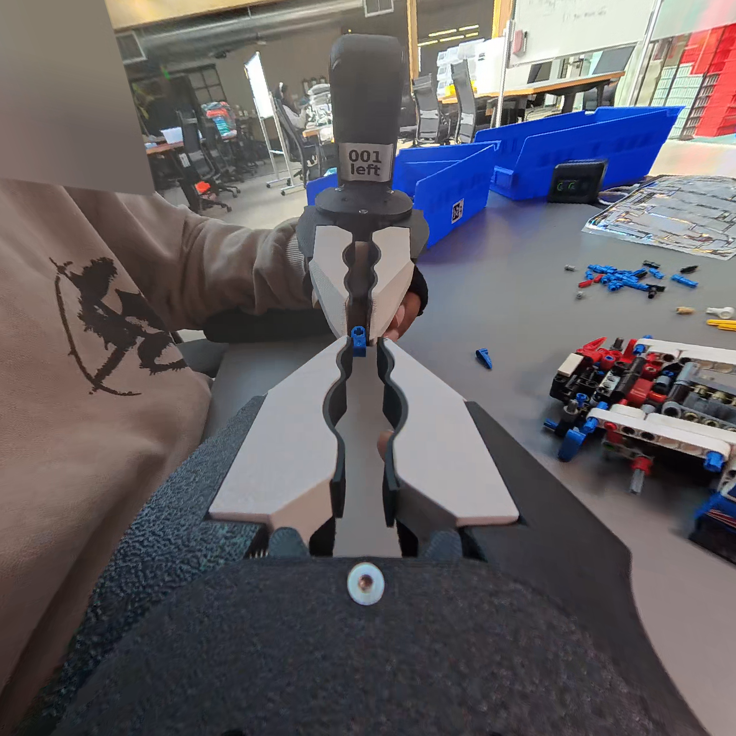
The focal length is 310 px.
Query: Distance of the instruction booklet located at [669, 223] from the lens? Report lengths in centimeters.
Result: 40.2 cm
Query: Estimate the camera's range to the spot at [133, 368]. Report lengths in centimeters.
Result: 22.8 cm
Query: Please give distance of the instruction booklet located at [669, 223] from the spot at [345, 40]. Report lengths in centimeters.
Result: 46.4 cm
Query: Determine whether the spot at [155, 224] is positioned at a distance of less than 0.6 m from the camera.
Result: Yes
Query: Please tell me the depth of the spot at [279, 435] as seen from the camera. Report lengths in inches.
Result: 3.2 in
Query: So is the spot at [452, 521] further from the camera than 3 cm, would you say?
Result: Yes
